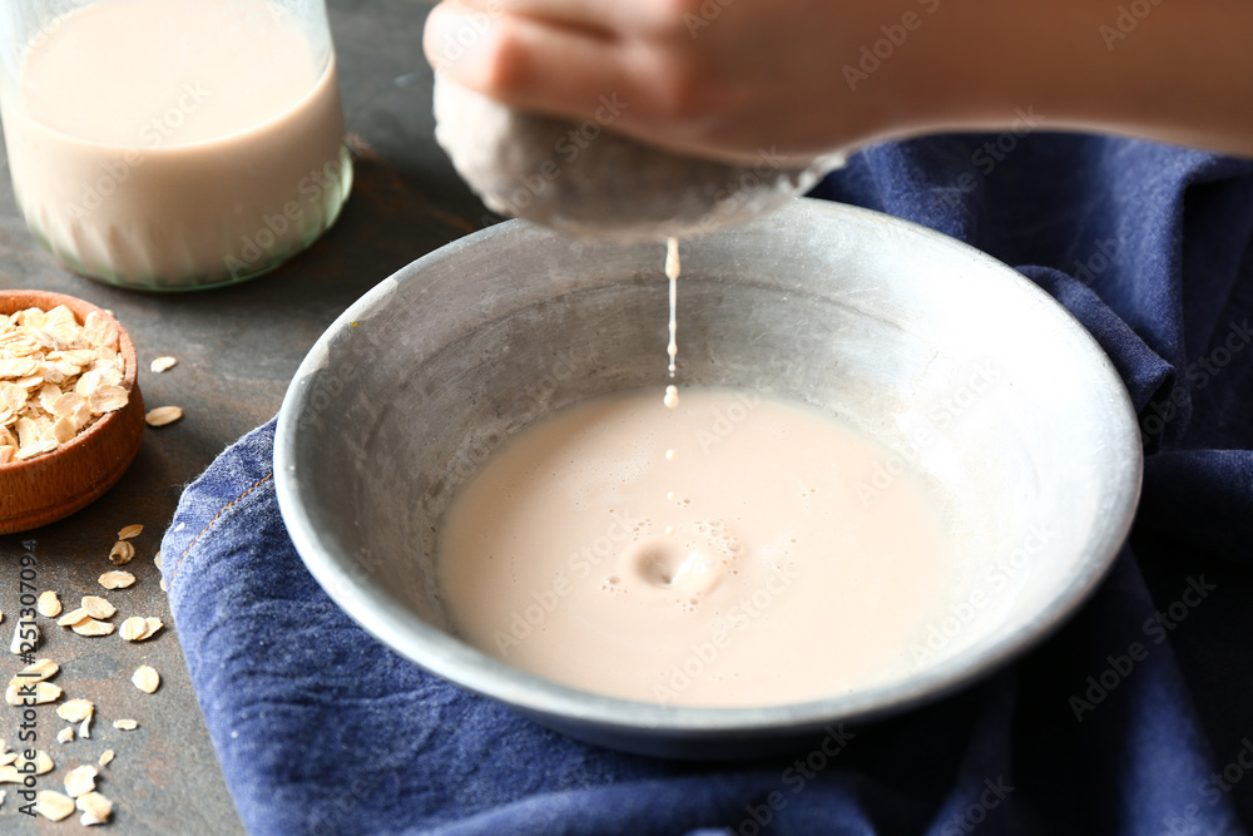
Input: Where along the depth axis is the bowl rim at (644, 712), counting from the camera, in cm?
Output: The range from the camera to the bowl rim at (644, 712) is 49.9 cm.
Input: Please report the distance between the lens and the point at (575, 606). Use cm.
Output: From the viewpoint of this photo, the point at (575, 606) is 60.2 cm away.
Input: From the camera, how far is the point at (583, 308), in cm?
Output: From the lens, the point at (583, 308) is about 67.2 cm away.
